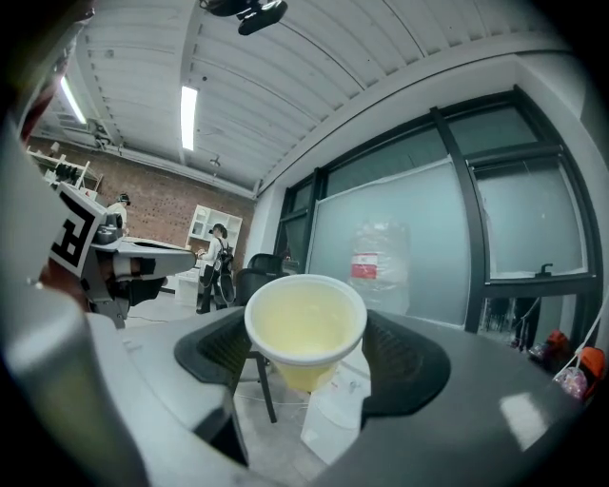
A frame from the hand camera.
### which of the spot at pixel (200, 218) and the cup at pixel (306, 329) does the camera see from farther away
the spot at pixel (200, 218)

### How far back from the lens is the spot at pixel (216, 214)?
approx. 265 cm

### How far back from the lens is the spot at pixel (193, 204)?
approx. 256 cm

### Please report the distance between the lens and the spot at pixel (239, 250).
approx. 298 cm

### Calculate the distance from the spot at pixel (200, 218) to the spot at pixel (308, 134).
approx. 249 cm

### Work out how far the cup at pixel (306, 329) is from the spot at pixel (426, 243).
approx. 113 cm

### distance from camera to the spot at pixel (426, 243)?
approx. 85 cm

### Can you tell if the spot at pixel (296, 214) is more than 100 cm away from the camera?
yes

